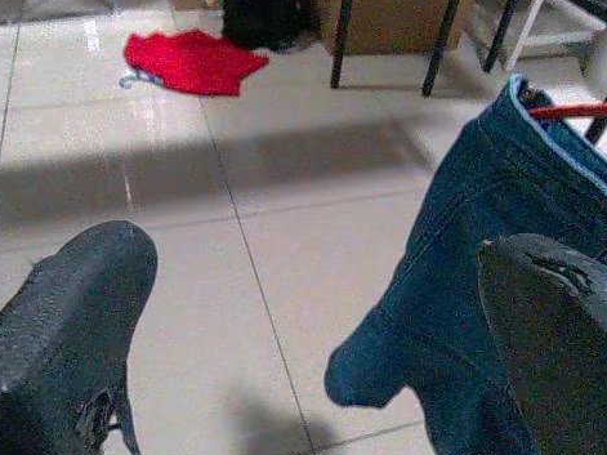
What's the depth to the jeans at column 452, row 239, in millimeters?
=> Looks like 376 millimeters.
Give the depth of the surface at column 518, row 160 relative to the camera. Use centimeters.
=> 30.9 centimeters.
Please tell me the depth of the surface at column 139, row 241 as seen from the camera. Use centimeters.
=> About 8.7 centimeters from the camera.
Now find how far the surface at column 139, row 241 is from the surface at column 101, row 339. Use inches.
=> Roughly 0.7 inches.
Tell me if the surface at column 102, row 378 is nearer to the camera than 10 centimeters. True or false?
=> True.
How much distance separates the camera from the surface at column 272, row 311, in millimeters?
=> Close to 1044 millimeters.
